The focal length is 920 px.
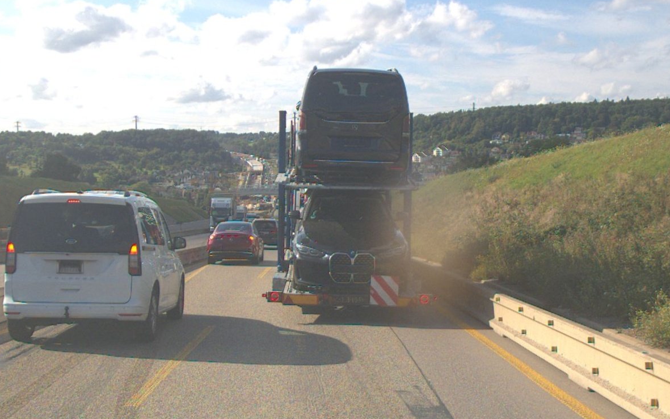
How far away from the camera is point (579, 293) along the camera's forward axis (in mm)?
15558

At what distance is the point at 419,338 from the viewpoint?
12151mm

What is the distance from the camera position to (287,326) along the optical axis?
1347cm

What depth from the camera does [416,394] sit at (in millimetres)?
8152

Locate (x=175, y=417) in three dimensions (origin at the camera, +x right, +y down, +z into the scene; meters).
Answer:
(-1.25, 1.55, 7.15)

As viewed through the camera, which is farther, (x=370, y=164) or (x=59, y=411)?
(x=370, y=164)

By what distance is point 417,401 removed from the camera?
26.0ft

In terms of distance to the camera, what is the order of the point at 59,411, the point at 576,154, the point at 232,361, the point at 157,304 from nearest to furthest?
the point at 59,411
the point at 232,361
the point at 157,304
the point at 576,154

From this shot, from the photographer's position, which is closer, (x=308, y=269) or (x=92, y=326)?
(x=92, y=326)

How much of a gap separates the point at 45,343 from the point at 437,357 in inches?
186

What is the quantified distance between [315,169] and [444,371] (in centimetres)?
588

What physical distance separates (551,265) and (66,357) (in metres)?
10.3

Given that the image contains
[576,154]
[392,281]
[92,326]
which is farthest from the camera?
[576,154]

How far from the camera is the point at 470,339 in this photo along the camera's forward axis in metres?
12.0

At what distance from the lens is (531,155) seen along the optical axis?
68606 mm

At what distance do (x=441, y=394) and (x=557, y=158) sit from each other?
5227 cm

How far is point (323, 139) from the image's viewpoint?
14315 millimetres

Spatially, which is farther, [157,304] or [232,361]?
[157,304]

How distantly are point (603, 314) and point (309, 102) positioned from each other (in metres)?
5.53

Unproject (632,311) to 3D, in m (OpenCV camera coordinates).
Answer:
(4.40, 1.44, 13.57)

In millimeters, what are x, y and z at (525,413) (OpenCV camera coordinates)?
(1518, 1549, 7314)

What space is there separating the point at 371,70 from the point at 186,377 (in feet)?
22.3

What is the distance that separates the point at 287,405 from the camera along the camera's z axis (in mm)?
7626
